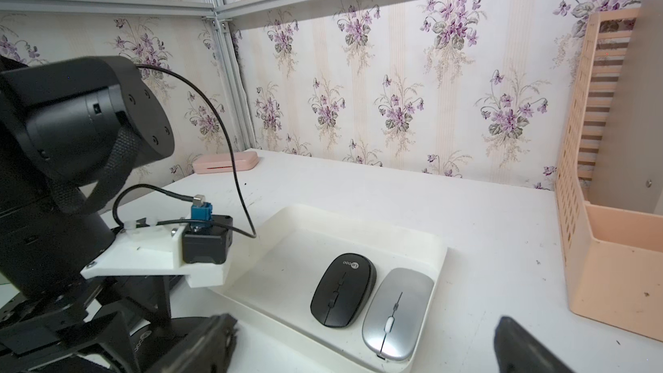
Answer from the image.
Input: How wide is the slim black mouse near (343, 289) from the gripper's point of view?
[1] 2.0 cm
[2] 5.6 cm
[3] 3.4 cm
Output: [2]
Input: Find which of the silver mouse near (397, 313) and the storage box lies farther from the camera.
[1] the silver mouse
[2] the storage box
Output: [1]
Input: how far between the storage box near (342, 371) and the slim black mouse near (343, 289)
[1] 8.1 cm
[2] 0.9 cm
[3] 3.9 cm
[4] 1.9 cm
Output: [1]
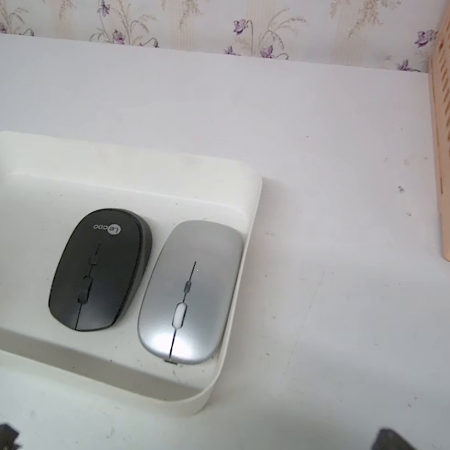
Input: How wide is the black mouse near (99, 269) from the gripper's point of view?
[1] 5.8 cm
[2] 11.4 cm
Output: [1]
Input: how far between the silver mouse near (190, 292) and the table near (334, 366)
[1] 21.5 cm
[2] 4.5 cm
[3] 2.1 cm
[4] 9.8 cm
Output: [4]
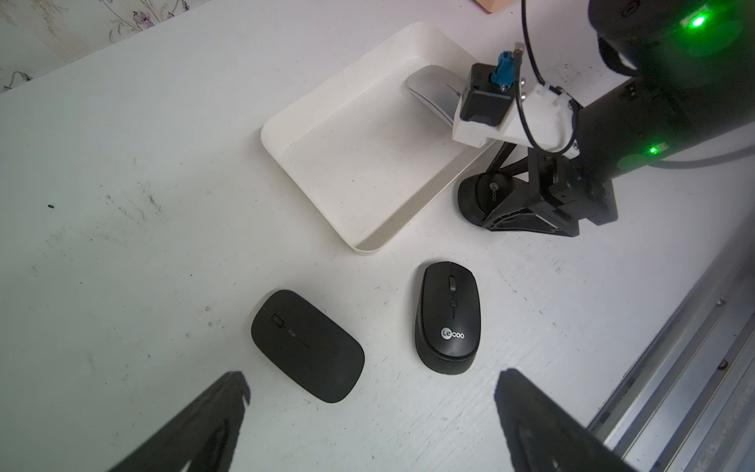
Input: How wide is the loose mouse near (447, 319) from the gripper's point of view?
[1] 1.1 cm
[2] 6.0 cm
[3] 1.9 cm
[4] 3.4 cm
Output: [2]
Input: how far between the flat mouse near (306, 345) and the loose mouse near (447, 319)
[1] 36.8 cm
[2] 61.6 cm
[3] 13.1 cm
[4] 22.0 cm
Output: [3]
